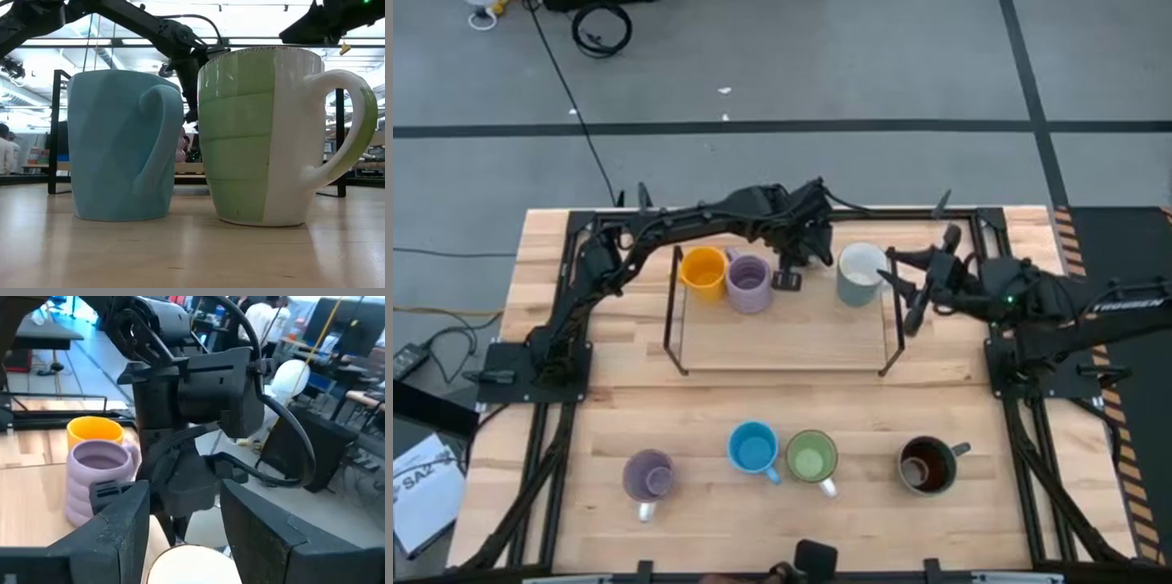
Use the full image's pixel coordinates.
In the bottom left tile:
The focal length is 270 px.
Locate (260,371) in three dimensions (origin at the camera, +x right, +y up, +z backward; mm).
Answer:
(56, 58, -237)

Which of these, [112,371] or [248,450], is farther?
[112,371]

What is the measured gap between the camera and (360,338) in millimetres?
2542

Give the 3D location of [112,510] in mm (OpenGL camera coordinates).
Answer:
(-23, -20, -75)

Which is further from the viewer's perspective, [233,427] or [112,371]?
[112,371]

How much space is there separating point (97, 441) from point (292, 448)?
7.460 ft

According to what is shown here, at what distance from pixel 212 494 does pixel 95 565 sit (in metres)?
0.23

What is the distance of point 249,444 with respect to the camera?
9.770 ft

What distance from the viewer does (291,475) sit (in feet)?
8.12

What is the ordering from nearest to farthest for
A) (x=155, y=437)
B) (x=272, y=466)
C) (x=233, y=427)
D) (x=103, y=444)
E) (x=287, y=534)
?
(x=287, y=534)
(x=233, y=427)
(x=155, y=437)
(x=103, y=444)
(x=272, y=466)

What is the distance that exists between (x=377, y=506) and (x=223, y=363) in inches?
110.47

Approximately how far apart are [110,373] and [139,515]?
13.447 feet

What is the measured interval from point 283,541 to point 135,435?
69.6cm

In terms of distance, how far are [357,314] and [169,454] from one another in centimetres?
286.9

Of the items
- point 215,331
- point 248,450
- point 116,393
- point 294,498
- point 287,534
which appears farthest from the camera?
point 215,331

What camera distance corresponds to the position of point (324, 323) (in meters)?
2.73

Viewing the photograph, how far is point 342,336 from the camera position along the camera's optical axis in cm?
259.6

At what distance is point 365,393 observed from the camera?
2457mm

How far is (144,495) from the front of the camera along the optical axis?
8.8cm

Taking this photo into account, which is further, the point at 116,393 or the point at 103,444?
the point at 116,393

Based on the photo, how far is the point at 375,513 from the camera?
2.38 metres

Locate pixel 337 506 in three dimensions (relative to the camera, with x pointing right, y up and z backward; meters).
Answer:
(1.158, -0.539, -2.314)

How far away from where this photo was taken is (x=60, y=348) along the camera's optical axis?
100.6cm
